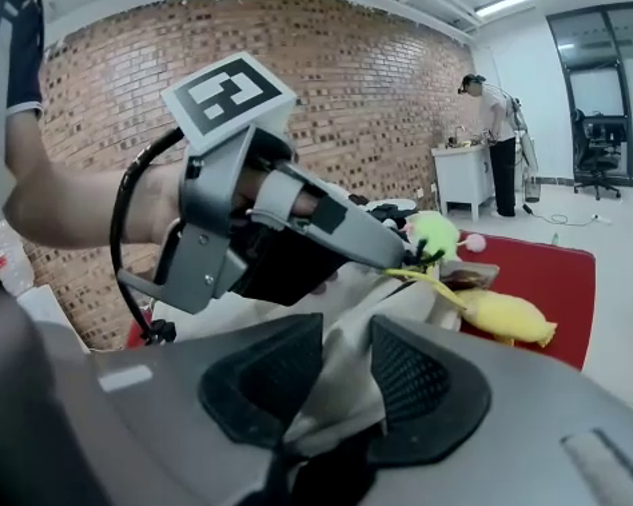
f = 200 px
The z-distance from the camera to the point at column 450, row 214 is 6.6 feet.
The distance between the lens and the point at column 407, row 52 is 4.4 feet.
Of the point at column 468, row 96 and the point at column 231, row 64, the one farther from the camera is the point at column 468, row 96.
